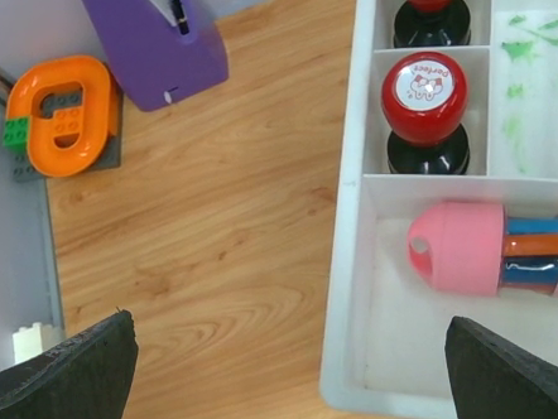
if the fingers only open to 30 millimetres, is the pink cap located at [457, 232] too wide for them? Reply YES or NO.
YES
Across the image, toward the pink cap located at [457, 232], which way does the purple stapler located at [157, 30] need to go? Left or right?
right
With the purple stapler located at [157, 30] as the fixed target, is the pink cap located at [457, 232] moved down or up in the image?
up
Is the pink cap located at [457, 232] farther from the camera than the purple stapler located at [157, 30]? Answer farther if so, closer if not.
closer
